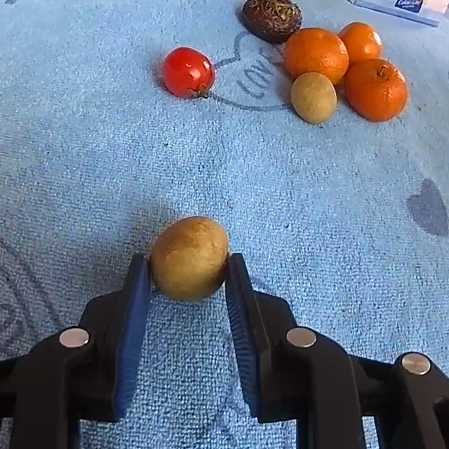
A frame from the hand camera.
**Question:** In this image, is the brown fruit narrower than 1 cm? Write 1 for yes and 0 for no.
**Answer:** 0

